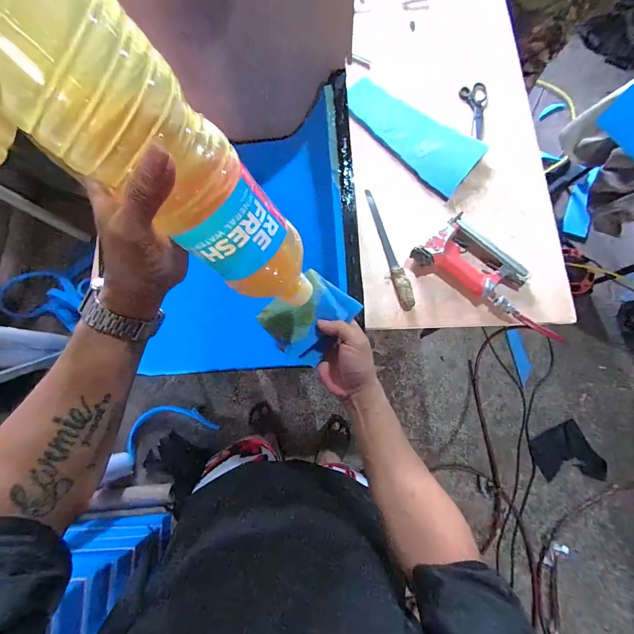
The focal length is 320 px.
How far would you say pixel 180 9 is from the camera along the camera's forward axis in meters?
0.481

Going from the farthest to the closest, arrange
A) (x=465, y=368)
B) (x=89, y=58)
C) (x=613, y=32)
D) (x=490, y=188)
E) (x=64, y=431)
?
(x=613, y=32) > (x=465, y=368) > (x=490, y=188) > (x=64, y=431) > (x=89, y=58)

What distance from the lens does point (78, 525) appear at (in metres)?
1.127

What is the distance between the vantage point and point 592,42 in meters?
1.719

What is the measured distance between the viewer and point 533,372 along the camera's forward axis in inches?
51.29

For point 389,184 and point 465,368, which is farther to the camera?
point 465,368

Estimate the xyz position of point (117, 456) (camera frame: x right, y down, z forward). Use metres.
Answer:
(-0.756, 0.530, 1.226)

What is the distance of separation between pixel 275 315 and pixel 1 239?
1.780m

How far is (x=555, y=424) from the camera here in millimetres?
1271

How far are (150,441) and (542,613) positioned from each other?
4.998ft

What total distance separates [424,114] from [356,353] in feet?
2.238

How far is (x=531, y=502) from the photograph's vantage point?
1.183m

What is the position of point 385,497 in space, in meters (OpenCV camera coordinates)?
(0.073, 0.194, 0.348)

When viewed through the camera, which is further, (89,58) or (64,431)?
(64,431)

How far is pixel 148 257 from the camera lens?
0.202 m

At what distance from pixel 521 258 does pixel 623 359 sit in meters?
0.974

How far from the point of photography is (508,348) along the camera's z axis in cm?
129.1

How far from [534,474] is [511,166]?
1.106 m

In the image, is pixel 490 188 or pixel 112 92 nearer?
pixel 112 92

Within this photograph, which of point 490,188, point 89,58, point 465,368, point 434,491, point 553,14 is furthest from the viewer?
point 465,368

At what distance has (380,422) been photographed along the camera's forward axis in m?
0.367

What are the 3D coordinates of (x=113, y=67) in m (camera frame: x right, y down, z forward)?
(-0.093, -0.114, 0.147)
